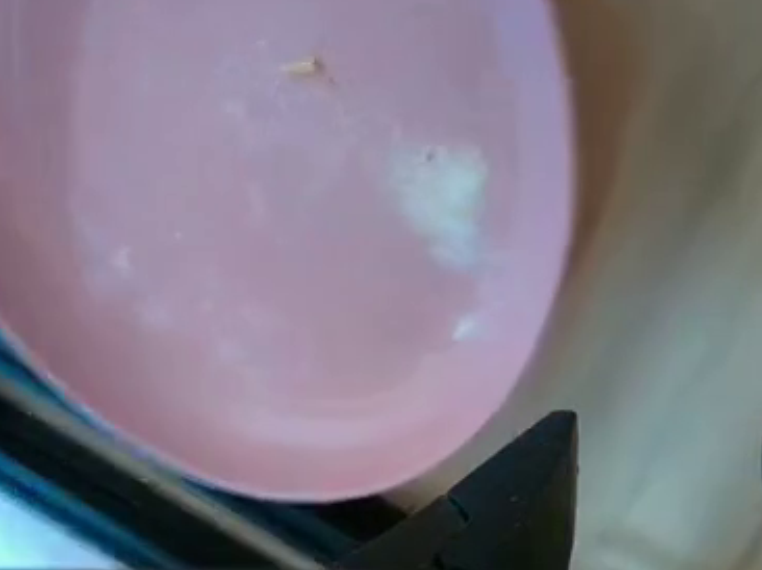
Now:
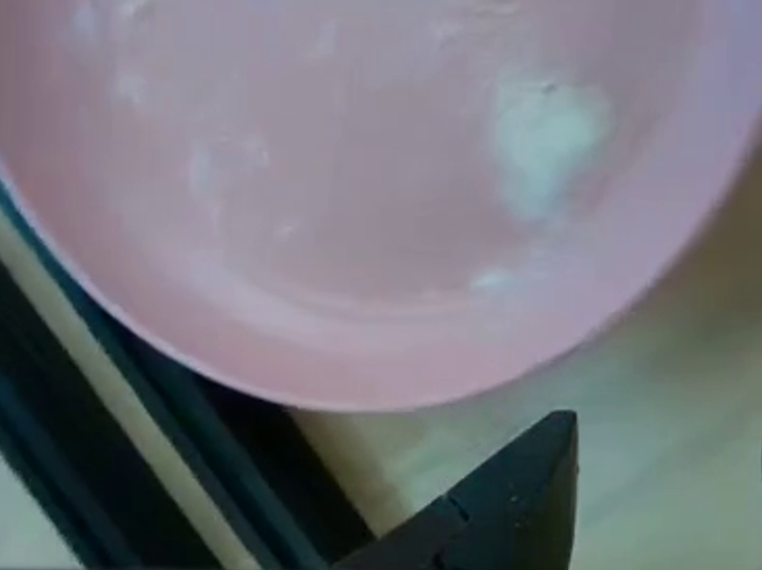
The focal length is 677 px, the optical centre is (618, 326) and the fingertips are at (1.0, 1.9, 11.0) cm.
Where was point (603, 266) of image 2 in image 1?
[528, 279]
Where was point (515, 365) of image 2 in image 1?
[500, 389]
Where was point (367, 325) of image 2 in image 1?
[390, 408]
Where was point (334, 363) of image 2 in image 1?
[375, 449]
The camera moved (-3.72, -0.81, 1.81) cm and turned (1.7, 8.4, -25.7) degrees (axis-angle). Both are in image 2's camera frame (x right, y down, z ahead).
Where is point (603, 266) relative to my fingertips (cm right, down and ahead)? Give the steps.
In image 1: (528, 279)
Lens distortion: small
Corrected for the turn = (528, 279) rotated by (-1.7, -8.4, 25.7) degrees = (454, 240)
Parallax in x = 454 − 603 = -149 px
Pixels from centre = 454 − 618 = -164 px
Depth = (focal length × move right − pixels from centre × move ahead) / parallax = (677 × (-3.72) − (-164) × 1.81) / (-149) = (-2518.44 − (-296.84)) / (-149) = -2221.6 / (-149) = 14.9 cm
Right of the camera = (x − centre x) × depth / focal length = (603 − 618) × 14.9 / 677 = -0.3 cm
Down from the camera = (y − centre y) × depth / focal length = (266 − 326) × 14.9 / 677 = -1.3 cm
From the fingertips = (right, down, depth) − fingertips = (-0.3, -1.3, 14.9) − (1.0, 1.9, 11.0) = (-1.3, -3.2, 3.9) cm
Would the fingertips close on that exact spot? no
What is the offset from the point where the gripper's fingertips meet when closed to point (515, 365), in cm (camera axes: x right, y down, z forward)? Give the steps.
In image 1: (500, 389)
Lens distortion: small
Corrected for the turn = (500, 389) rotated by (-1.7, -8.4, 25.7) degrees = (376, 329)
Parallax in x = 376 − 515 = -139 px
Pixels from centre = 376 − 618 = -242 px
Depth = (focal length × move right − pixels from centre × move ahead) / parallax = (677 × (-3.72) − (-242) × 1.81) / (-139) = (-2518.44 − (-438.02)) / (-139) = -2080.42 / (-139) = 15.0 cm
Right of the camera = (x − centre x) × depth / focal length = (515 − 618) × 15.0 / 677 = -2.3 cm
Down from the camera = (y − centre y) × depth / focal length = (365 − 326) × 15.0 / 677 = 0.9 cm
From the fingertips = (right, down, depth) − fingertips = (-2.3, 0.9, 15.0) − (1.0, 1.9, 11.0) = (-3.3, -1.0, 4.0) cm
Would the fingertips close on that exact spot? no
